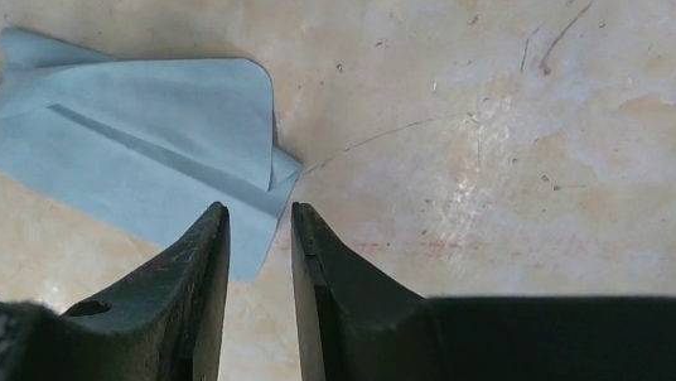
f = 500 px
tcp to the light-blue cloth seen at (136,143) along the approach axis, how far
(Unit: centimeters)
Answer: 5.4
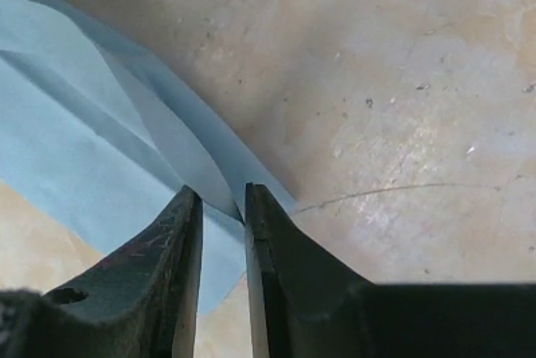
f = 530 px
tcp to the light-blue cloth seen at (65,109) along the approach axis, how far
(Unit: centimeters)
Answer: 4.2
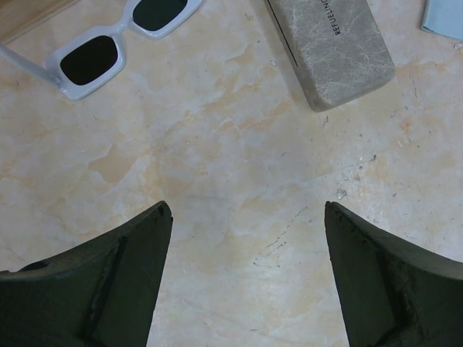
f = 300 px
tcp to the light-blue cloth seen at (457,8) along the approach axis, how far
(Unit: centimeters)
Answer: 20.4
